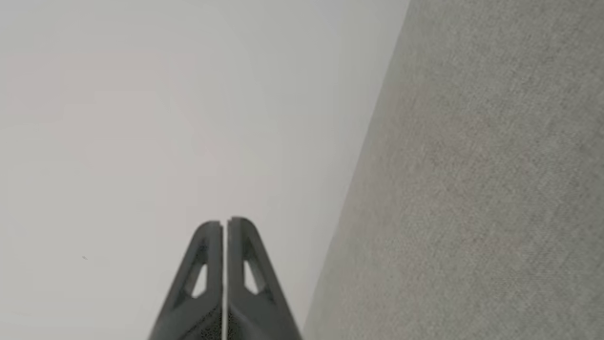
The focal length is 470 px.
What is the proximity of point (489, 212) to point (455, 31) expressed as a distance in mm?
111

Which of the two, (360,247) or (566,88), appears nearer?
(566,88)

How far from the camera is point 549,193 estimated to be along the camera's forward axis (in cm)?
20.7

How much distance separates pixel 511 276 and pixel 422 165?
0.328 feet

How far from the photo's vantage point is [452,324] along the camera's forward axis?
0.26 m

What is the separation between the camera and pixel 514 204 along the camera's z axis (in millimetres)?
226

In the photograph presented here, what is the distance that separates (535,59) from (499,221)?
0.07 m

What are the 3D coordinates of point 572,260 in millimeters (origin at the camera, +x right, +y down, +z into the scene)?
(99, 33, 194)

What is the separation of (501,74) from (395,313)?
0.17 meters

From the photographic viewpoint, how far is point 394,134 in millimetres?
360

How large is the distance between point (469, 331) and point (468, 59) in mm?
141

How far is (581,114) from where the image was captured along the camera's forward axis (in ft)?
0.64

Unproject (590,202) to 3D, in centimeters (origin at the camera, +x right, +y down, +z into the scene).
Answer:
(10.2, 1.2, 18.8)

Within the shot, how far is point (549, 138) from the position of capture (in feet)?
0.69

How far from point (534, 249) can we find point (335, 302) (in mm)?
278

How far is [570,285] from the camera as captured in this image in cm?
19.4

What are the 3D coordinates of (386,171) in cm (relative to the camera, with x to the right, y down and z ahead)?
(6.1, 0.1, 36.7)

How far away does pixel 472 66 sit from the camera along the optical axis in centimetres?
26.6

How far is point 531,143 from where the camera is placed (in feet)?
0.72
